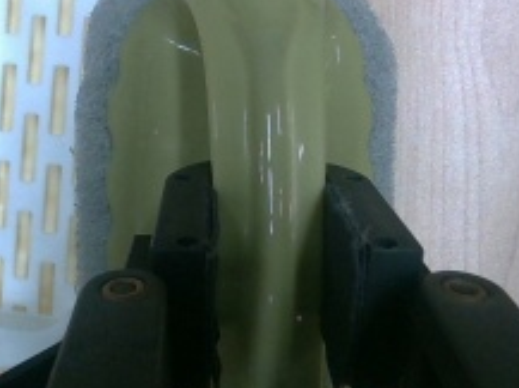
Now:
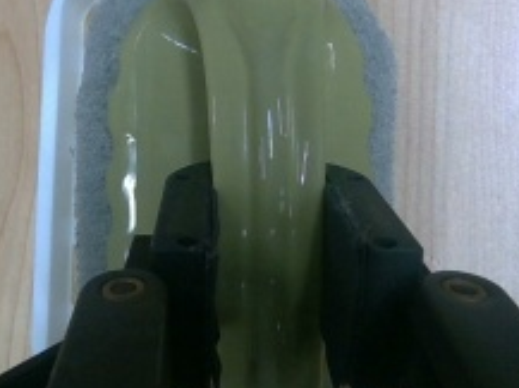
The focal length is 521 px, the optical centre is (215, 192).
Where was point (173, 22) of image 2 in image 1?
moved
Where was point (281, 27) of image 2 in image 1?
moved
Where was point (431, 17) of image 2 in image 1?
out of view
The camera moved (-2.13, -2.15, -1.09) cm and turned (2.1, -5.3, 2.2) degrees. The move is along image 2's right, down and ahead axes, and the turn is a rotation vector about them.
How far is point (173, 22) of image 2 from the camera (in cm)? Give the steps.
In image 1: it moved, so can't triangulate
Depth ≈ 10.3 cm
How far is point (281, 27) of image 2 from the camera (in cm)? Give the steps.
In image 1: it moved, so can't triangulate
Depth ≈ 9.7 cm
